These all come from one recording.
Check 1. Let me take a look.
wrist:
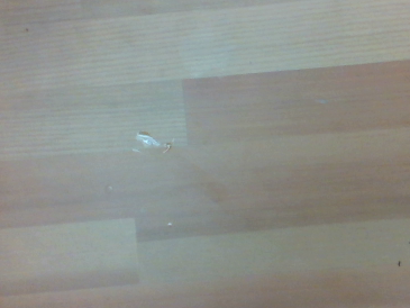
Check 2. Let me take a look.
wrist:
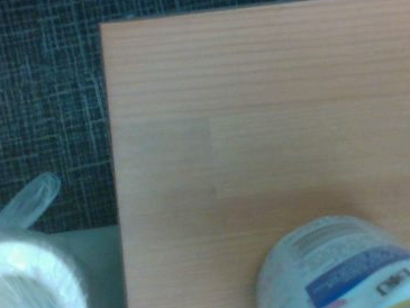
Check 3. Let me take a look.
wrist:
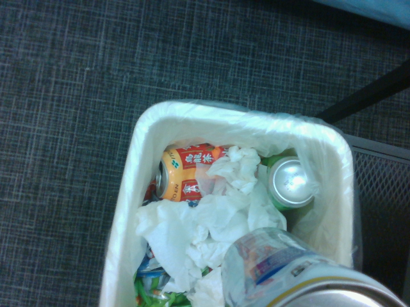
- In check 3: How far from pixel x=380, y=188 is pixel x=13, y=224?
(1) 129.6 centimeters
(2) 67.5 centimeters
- 2
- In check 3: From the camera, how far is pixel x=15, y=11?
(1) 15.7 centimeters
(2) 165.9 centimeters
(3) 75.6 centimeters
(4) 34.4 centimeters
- 3
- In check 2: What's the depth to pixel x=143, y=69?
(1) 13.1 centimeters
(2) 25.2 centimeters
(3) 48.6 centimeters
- 2
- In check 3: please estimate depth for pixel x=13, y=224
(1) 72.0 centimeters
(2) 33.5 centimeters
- 1
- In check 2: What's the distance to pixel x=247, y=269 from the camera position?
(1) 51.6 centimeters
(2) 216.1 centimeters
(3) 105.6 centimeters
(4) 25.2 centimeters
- 4
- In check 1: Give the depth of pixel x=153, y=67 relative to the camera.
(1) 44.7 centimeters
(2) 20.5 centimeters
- 1
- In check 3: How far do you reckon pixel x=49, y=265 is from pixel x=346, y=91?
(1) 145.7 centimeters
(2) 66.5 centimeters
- 2
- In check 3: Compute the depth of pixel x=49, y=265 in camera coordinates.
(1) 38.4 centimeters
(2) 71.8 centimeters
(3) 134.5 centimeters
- 2
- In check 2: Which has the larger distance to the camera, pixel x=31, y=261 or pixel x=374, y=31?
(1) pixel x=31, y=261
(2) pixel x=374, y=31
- 1
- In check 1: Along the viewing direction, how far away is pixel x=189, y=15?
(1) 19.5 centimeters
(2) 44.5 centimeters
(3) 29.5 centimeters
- 2
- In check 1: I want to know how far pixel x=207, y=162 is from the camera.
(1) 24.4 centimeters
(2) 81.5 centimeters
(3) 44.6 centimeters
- 3
